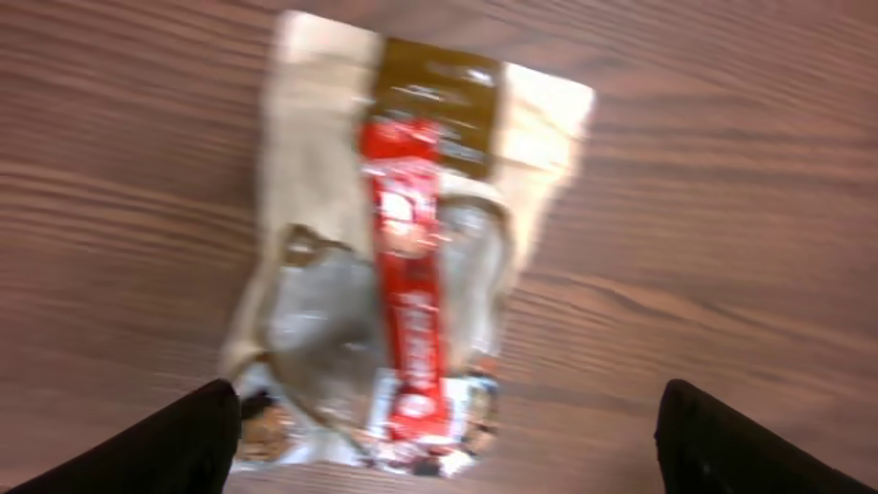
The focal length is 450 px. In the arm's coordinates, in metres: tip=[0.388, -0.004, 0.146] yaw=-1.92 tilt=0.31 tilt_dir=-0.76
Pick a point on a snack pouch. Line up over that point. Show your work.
Snack pouch: pixel (421, 146)
Going straight down, the gripper lands at: (407, 279)
Offset right in the image ≈ 0.007 m
Offset up in the image ≈ 0.061 m
Image right, in the arm's axes = (cos(yaw), sin(yaw)) = (cos(-1.92), sin(-1.92)) = (-0.342, -0.940)
Image up, in the arm's axes = (-sin(yaw), cos(yaw)) = (0.940, -0.342)
Move = offset right × image right + offset up × image up = 0.007 × (-0.342, -0.940) + 0.061 × (0.940, -0.342) = (0.055, -0.027) m
New position = tip + move = (0.388, -0.004) + (0.055, -0.027) = (0.443, -0.031) m
Distance to move = √(0.055² + (-0.027)²) = 0.061 m
Already lined up (within 0.02 m)? 0.061 ≥ 0.02, so no
